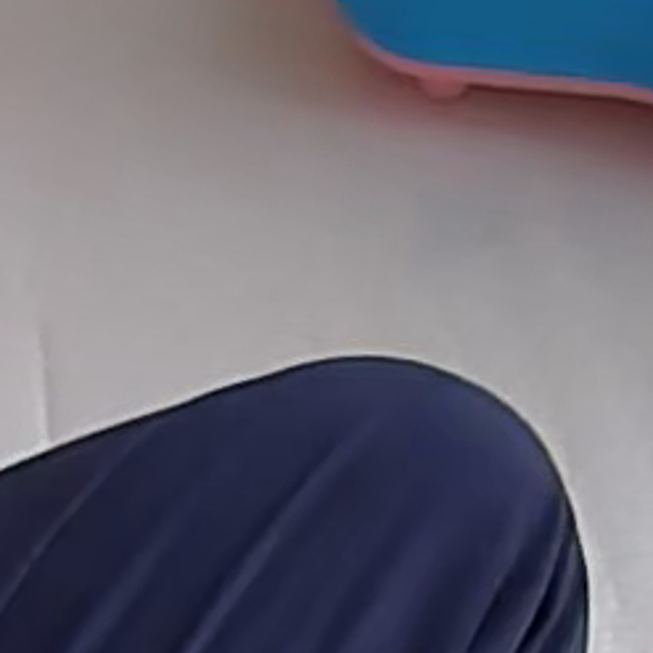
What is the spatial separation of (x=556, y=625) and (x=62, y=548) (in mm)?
130

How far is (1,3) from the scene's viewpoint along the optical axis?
2.804 feet

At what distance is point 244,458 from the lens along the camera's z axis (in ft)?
1.318

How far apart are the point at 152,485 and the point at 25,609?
4.5cm

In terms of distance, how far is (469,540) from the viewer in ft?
1.279

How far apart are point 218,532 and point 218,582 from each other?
1.4cm

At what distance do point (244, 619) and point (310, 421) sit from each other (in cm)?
6.7

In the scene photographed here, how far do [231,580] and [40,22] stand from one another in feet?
1.785

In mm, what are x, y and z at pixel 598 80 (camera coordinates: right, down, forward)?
(129, -116, 732)

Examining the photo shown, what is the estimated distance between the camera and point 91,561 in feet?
1.252

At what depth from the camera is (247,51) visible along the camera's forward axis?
0.817m

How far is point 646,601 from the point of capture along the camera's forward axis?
1.949ft

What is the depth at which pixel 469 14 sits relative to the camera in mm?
727

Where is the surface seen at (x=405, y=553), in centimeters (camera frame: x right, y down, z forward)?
(2.0, 5.6, 38.2)

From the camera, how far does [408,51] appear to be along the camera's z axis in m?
0.746

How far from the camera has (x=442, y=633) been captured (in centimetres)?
37.5

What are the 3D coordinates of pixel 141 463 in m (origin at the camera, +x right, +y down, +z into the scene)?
(-0.049, 0.036, 0.411)
